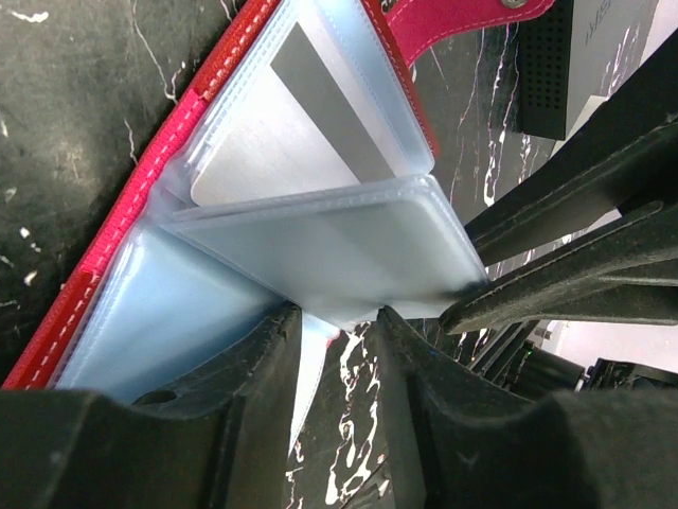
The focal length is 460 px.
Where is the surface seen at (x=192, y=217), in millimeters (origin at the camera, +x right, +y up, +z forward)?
(-31, 8, 97)

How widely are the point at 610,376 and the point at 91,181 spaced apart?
17.70 inches

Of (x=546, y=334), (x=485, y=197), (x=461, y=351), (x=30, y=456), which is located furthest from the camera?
(x=546, y=334)

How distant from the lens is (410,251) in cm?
9.6

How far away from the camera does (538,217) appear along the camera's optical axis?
114 mm

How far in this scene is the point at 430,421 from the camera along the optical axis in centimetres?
7.3

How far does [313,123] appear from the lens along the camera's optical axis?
12.7 centimetres

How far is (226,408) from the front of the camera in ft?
0.23

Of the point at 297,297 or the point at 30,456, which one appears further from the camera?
the point at 297,297

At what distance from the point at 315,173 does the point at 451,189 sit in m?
0.11

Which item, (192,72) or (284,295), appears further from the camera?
(284,295)

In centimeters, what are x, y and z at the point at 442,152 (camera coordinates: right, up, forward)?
(4.6, 4.6, 20.5)

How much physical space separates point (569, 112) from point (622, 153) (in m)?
0.17

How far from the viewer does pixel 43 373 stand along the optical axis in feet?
0.29

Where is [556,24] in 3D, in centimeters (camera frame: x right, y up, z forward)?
(10.4, 10.9, 21.6)

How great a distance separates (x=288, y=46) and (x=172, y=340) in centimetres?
7.8

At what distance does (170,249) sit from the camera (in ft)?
0.34

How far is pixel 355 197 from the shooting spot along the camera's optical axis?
0.262 ft

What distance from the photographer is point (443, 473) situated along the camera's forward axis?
0.06m

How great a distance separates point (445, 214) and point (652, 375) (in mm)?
414

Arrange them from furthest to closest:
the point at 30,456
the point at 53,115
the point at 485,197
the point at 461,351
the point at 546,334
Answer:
the point at 546,334, the point at 461,351, the point at 485,197, the point at 53,115, the point at 30,456

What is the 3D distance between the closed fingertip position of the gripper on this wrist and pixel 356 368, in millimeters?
66

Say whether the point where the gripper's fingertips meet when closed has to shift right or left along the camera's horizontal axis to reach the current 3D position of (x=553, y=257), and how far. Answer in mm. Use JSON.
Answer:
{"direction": "right", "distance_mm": 52}

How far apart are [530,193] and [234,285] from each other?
7.9 cm

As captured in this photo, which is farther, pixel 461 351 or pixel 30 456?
pixel 461 351

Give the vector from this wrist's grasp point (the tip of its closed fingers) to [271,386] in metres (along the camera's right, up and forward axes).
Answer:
(-0.015, -0.012, -0.040)

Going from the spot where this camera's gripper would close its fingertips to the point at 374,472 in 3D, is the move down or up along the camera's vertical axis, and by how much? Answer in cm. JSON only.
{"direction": "down", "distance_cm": 11.0}
